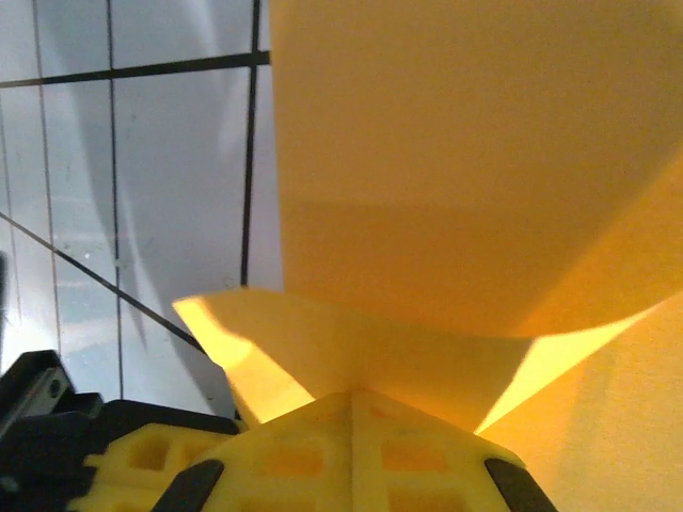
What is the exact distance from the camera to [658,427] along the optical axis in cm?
6.8

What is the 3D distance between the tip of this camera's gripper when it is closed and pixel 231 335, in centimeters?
5.0

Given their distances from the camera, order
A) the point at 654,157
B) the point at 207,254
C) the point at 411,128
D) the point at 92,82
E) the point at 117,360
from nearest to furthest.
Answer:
the point at 654,157
the point at 411,128
the point at 207,254
the point at 92,82
the point at 117,360

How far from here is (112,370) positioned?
0.226 meters

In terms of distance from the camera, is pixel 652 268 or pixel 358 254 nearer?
pixel 652 268

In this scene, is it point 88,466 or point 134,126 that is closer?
point 88,466

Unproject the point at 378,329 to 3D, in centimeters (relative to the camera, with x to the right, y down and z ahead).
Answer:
(0.8, 1.5, 9.1)

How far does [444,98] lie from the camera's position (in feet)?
0.277

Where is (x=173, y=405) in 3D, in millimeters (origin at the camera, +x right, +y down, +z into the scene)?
(-73, 63, 182)

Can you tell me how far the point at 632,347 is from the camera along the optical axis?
0.069m

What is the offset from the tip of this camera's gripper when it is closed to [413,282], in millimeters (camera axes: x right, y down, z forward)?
(14, -30, 2)

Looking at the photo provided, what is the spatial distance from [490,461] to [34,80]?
0.312m

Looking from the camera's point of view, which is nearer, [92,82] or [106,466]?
[106,466]

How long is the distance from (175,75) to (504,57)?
0.387 ft

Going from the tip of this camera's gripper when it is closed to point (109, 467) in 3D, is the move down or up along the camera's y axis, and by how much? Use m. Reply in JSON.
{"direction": "down", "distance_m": 0.017}

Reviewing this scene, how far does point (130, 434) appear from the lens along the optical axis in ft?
0.374

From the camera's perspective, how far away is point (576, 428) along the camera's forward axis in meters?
0.076

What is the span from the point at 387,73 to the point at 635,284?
6.4 cm

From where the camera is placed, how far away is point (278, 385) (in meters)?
0.114

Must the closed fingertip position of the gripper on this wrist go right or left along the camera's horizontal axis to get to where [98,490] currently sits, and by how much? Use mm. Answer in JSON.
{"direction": "left", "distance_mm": 60}

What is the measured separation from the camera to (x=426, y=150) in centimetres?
8.9

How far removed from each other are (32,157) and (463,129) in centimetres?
29.9

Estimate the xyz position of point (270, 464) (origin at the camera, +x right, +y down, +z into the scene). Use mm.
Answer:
(-12, 35, 73)

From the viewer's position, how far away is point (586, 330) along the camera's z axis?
72 millimetres

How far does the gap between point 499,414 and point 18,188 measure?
35.6 cm

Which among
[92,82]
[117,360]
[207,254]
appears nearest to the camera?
[207,254]

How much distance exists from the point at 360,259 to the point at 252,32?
73 mm
